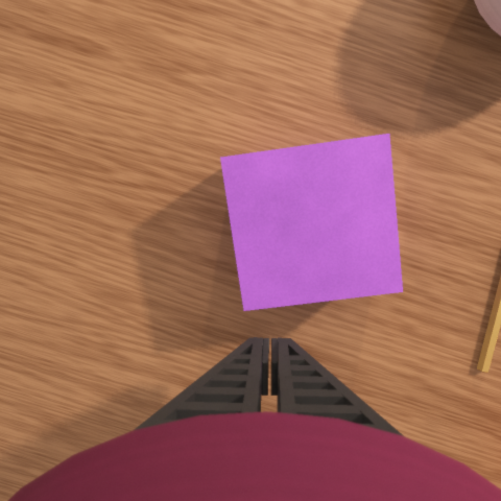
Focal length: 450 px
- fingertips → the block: 46 mm.
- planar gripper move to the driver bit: Right: 100 mm, then up: 0 mm.
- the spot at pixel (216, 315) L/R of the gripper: Left.
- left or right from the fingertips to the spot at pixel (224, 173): Left.
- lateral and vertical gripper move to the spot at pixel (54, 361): Left: 103 mm, then down: 31 mm.
